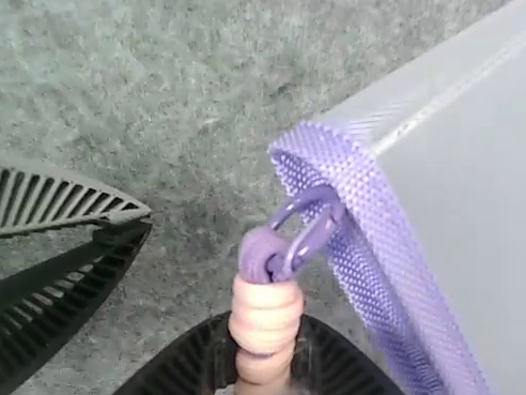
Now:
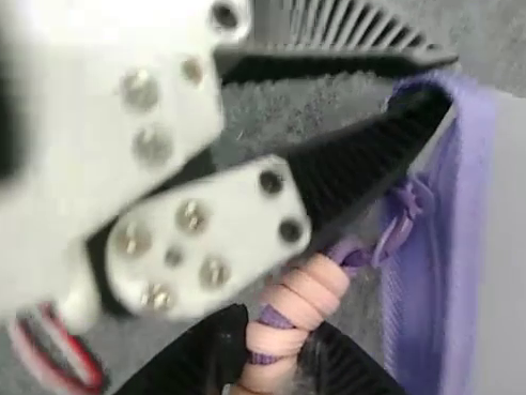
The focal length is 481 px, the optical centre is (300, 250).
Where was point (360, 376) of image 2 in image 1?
on the gripper
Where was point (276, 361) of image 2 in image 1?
moved
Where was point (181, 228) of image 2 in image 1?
out of view
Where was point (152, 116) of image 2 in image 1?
out of view
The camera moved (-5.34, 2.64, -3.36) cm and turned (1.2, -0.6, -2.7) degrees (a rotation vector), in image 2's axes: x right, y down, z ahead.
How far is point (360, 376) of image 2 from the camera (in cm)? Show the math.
Match in image 1: it moves with the camera, so can't triangulate
Depth by eye ≈ 10.5 cm
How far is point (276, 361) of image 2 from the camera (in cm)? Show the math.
Match in image 1: it moved, so can't triangulate
Depth by eye ≈ 11.5 cm
